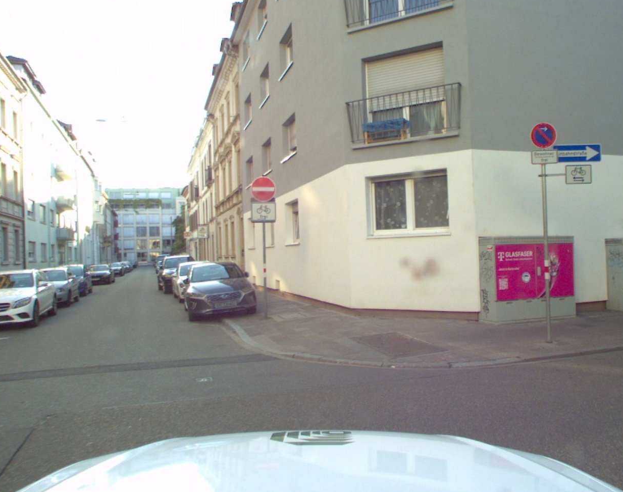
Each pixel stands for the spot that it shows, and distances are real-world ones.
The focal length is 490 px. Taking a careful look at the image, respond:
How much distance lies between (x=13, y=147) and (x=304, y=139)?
22.8 metres

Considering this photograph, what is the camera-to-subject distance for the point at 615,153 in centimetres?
1114

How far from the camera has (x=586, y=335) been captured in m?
8.50

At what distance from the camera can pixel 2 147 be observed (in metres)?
26.0

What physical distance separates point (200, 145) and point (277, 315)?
32381 mm

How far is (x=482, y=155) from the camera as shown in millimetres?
9998

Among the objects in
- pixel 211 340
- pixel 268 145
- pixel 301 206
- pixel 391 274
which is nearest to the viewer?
pixel 211 340

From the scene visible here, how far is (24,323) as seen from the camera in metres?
12.1

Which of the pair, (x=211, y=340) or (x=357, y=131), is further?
(x=357, y=131)

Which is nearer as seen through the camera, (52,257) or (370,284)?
(370,284)

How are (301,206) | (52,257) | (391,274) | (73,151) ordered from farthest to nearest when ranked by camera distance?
(73,151)
(52,257)
(301,206)
(391,274)

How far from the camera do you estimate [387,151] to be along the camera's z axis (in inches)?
420

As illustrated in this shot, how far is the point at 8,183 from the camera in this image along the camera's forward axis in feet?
90.1

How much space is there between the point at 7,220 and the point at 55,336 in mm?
20240

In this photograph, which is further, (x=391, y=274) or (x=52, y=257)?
(x=52, y=257)

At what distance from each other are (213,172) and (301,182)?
20.8 m

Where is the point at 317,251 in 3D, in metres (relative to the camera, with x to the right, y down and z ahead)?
(0.15, 0.15, 13.29)

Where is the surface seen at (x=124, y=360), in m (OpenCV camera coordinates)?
(-3.01, 1.81, 7.90)

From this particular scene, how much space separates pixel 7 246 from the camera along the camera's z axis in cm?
2711

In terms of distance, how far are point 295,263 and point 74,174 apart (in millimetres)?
45025

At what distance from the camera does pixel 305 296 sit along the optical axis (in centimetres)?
1446

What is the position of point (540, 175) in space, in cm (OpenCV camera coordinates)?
(482, -146, 1049)

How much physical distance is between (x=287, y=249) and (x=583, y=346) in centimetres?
991
